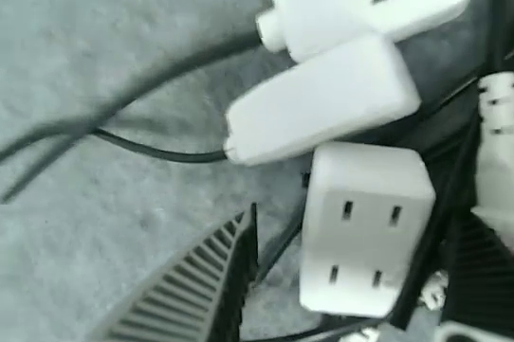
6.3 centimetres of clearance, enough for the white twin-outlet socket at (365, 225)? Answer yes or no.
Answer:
yes
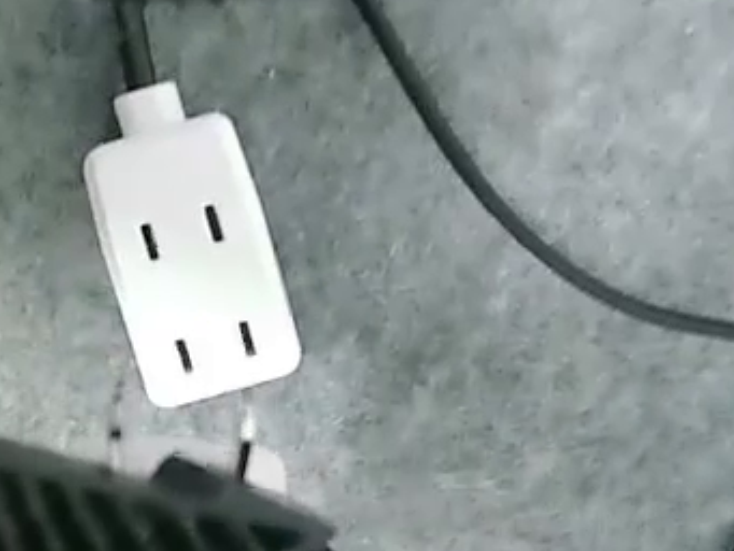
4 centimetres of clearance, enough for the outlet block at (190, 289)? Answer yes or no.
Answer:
yes
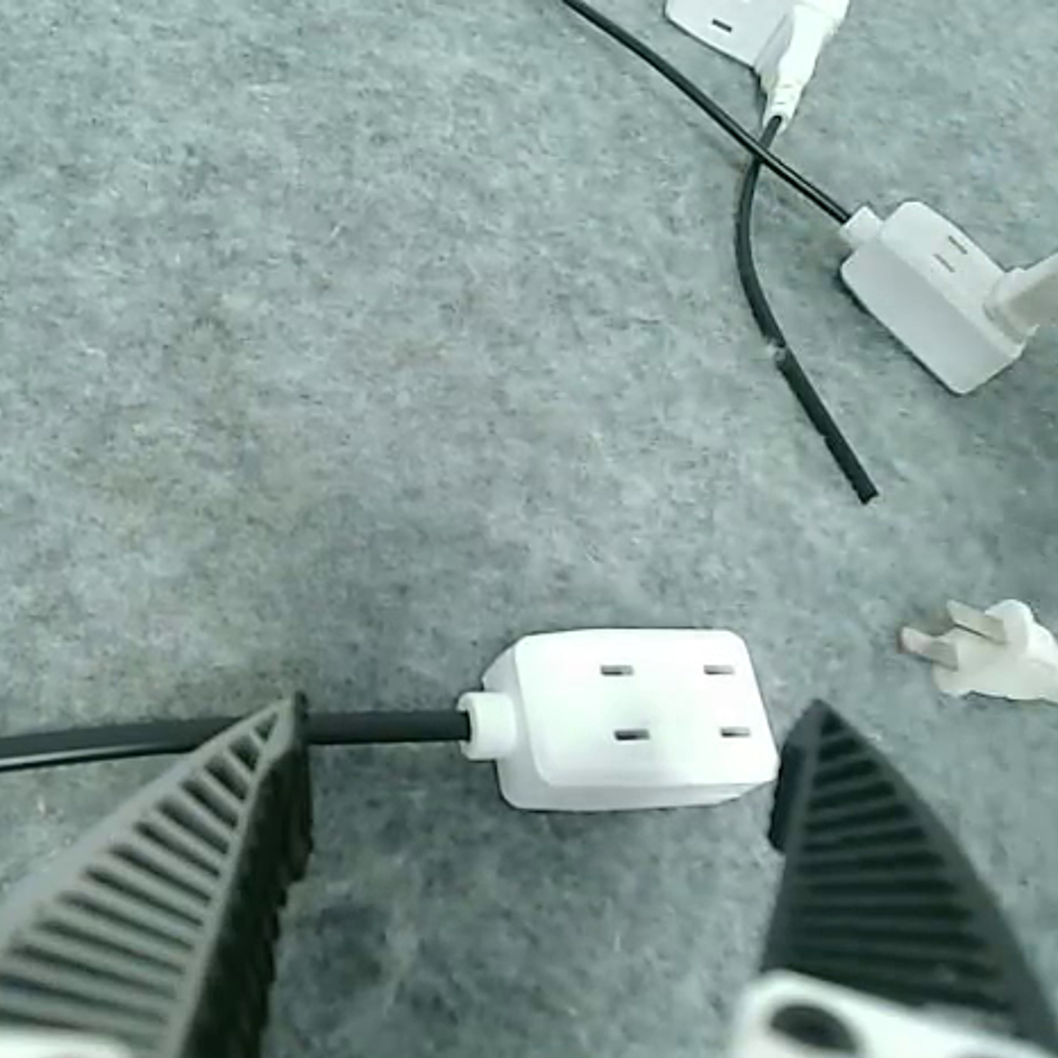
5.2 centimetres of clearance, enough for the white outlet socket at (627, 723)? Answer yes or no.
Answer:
yes
